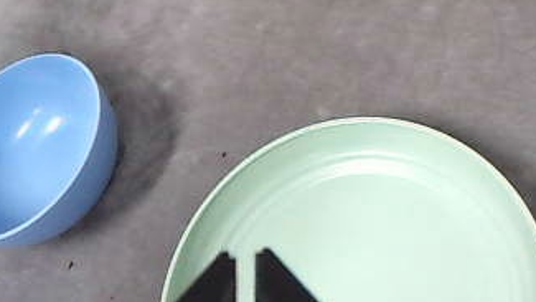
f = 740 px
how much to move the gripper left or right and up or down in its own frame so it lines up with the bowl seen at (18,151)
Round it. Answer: To line the gripper up with the bowl seen at (18,151) in its own frame, it should move 0.16 m to the left and 0.16 m down.
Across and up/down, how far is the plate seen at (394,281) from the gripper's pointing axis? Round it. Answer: Move the gripper 0.08 m to the right and 0.15 m down.
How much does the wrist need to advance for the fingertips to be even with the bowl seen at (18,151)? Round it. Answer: Still 0.38 m.
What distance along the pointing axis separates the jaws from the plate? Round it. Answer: I'd say 0.21 m.
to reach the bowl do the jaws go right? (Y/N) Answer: N
